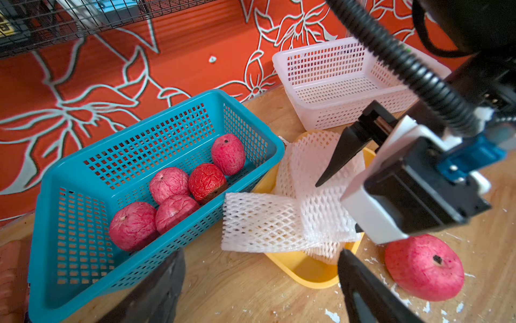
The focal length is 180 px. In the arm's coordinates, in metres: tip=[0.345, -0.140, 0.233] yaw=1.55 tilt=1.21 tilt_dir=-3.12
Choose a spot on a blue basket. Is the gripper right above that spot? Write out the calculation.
Blue basket: pixel (79, 268)
Spot straight below the gripper: (278, 304)
Error right in the picture ≈ -0.265 m
Error up in the picture ≈ 0.034 m
Picture right, in the arm's axes = (cos(yaw), sin(yaw)) = (cos(1.55), sin(1.55)) = (0.021, 1.000)
Picture up, in the arm's axes = (-sin(yaw), cos(yaw)) = (-1.000, 0.021)
Move = error right * picture right + error up * picture up = -0.265 * (0.021, 1.000) + 0.034 * (-1.000, 0.021) = (-0.040, -0.264) m
New position = tip + move = (0.345, -0.140) + (-0.040, -0.264) = (0.305, -0.404) m
Length of the move = sqrt((-0.040)^2 + (-0.264)^2) = 0.267 m
Lined up (within 0.02 m)? 0.267 >= 0.02, so no
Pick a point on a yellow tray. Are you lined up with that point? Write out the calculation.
Yellow tray: pixel (303, 265)
Spot straight below the gripper: (278, 304)
Error right in the picture ≈ 0.043 m
Error up in the picture ≈ 0.045 m
Picture right, in the arm's axes = (cos(yaw), sin(yaw)) = (cos(1.55), sin(1.55)) = (0.021, 1.000)
Picture up, in the arm's axes = (-sin(yaw), cos(yaw)) = (-1.000, 0.021)
Move = error right * picture right + error up * picture up = 0.043 * (0.021, 1.000) + 0.045 * (-1.000, 0.021) = (-0.044, 0.044) m
New position = tip + move = (0.345, -0.140) + (-0.044, 0.044) = (0.301, -0.096) m
Length of the move = sqrt((-0.044)^2 + 0.044^2) = 0.062 m
Lined up (within 0.02 m)? 0.062 >= 0.02, so no
